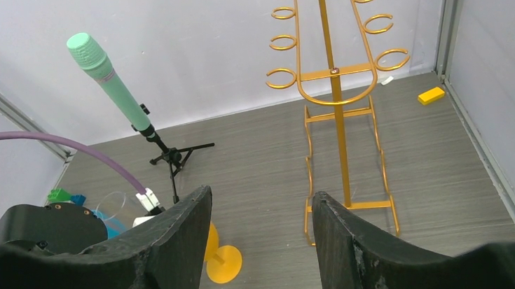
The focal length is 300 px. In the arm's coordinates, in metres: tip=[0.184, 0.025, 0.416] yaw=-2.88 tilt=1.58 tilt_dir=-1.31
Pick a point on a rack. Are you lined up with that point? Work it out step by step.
Rack: pixel (373, 204)
Spot straight below the gripper: below the image
Offset right in the image ≈ 0.077 m
Offset up in the image ≈ 0.209 m
Image right, in the arm's axes = (cos(yaw), sin(yaw)) = (cos(-2.88), sin(-2.88)) = (-0.966, -0.259)
Image up, in the arm's axes = (-sin(yaw), cos(yaw)) = (0.259, -0.966)
Move = offset right × image right + offset up × image up = 0.077 × (-0.966, -0.259) + 0.209 × (0.259, -0.966) = (-0.020, -0.222) m
New position = tip + move = (0.184, 0.025) + (-0.020, -0.222) = (0.164, -0.197) m
Distance to move = √((-0.020)² + (-0.222)²) = 0.223 m
Lined up (within 0.02 m)? 0.223 ≥ 0.02, so no
